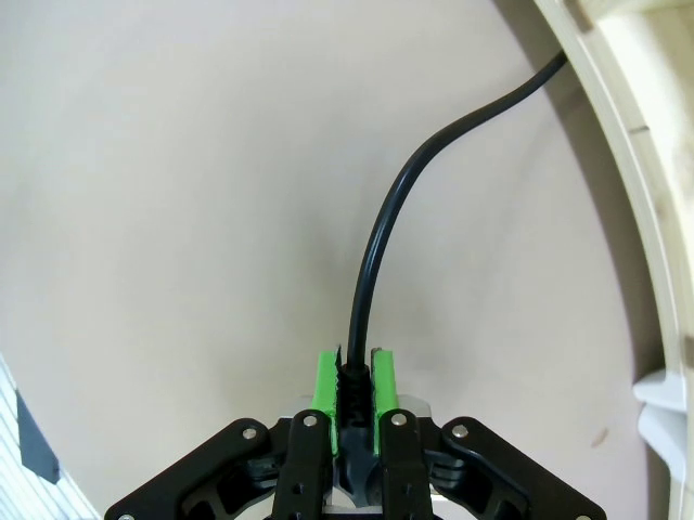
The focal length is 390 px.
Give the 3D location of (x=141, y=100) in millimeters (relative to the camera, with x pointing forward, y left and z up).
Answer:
(187, 117, 97)

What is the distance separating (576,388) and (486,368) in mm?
70

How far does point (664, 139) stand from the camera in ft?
0.42

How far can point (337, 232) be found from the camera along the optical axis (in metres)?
0.20

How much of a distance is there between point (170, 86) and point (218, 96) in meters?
0.03

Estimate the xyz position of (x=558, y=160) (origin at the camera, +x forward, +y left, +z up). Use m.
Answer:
(0.197, -0.122, 0.063)

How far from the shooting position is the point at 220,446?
91 mm

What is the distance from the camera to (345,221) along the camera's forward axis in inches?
7.80

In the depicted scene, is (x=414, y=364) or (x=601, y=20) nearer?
(x=601, y=20)

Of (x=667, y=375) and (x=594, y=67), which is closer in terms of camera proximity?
(x=594, y=67)

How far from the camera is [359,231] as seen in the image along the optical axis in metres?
0.20

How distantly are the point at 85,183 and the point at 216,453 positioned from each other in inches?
7.33

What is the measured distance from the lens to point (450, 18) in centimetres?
18.7

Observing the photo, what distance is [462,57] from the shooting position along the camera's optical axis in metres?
0.19

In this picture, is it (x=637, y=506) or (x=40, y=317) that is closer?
(x=40, y=317)

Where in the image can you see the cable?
(375,261)

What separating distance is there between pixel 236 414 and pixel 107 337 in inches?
3.54

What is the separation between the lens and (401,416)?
10.4 centimetres
